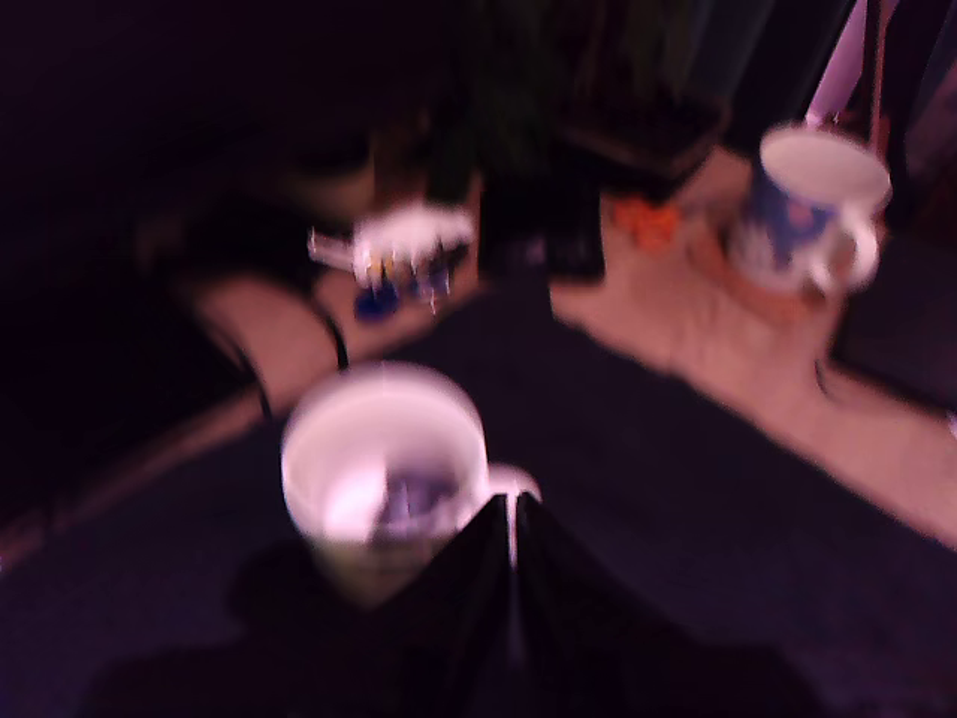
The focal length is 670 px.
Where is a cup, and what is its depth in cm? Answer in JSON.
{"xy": [386, 474], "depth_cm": 32.8}
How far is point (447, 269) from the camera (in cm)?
45.6
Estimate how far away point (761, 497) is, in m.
0.351
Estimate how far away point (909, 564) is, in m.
0.339
